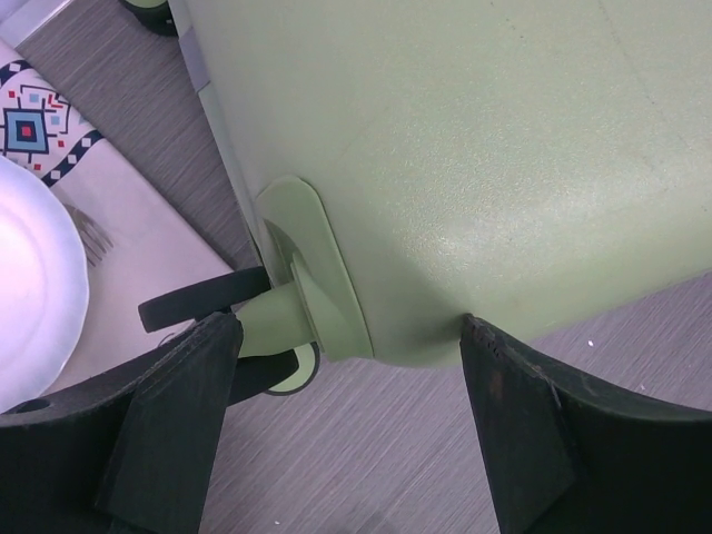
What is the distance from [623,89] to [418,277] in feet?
0.317

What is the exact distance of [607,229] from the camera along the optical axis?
14.8cm

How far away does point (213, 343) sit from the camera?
0.122 m

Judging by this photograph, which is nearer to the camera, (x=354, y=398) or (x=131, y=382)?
(x=131, y=382)

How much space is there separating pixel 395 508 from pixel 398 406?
0.085 meters

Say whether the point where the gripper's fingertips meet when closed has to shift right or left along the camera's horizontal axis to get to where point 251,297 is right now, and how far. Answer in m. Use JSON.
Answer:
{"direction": "left", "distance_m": 0.039}

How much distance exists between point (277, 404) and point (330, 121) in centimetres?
26.8

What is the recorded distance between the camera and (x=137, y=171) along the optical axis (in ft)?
1.140

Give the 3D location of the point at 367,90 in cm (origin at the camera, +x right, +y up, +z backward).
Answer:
(0.4, 6.0, -14.6)

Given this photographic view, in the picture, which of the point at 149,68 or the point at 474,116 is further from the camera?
the point at 149,68

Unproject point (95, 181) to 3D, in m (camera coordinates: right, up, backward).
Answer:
(-0.208, 0.070, -0.344)

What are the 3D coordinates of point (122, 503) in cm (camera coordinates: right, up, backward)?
(-4.0, -4.0, -7.5)

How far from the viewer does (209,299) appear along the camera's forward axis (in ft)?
0.564

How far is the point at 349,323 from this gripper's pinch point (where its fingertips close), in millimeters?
6

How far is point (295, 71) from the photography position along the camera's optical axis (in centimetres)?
14.9

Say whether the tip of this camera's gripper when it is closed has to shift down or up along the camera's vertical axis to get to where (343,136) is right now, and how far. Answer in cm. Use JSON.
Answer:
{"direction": "up", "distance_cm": 6.3}

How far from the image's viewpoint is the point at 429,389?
0.367 metres

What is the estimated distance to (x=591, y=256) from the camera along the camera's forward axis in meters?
0.149

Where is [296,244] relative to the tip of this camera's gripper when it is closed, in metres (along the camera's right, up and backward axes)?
(-0.018, 0.027, -0.005)

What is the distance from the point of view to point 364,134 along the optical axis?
0.146 meters

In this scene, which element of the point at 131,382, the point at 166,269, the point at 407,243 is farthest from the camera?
the point at 166,269

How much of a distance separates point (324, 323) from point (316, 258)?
23mm

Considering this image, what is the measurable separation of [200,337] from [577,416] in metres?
0.089

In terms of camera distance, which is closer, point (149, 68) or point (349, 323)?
point (349, 323)

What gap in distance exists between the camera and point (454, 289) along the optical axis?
0.478 feet

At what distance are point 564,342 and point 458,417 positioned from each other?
4.49 inches

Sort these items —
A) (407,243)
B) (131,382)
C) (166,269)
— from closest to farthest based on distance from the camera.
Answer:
1. (131,382)
2. (407,243)
3. (166,269)
